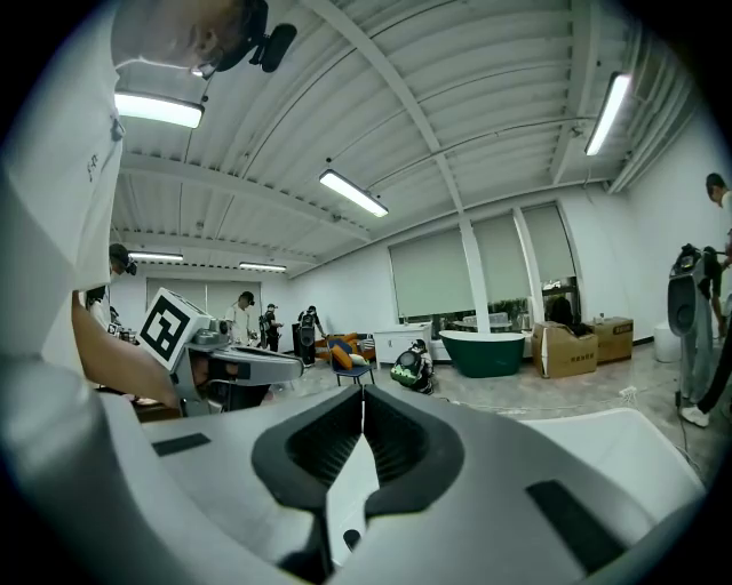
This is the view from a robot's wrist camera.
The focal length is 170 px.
For my depth test, please say which of pixel (x=469, y=208) and pixel (x=372, y=232) is the farther object. Format: JSON
Answer:
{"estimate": "pixel (x=372, y=232)"}
Which is farther away in this picture, pixel (x=444, y=262) or pixel (x=402, y=354)? Format: JSON
Answer:
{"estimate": "pixel (x=444, y=262)"}
Can you see whether pixel (x=456, y=154) or pixel (x=436, y=362) is farther from the camera? Format: JSON
Answer:
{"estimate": "pixel (x=436, y=362)"}
Quick one: depth of pixel (x=320, y=240)? In metres, please. A rough figure will do. Format: JSON
Answer:
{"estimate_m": 3.6}
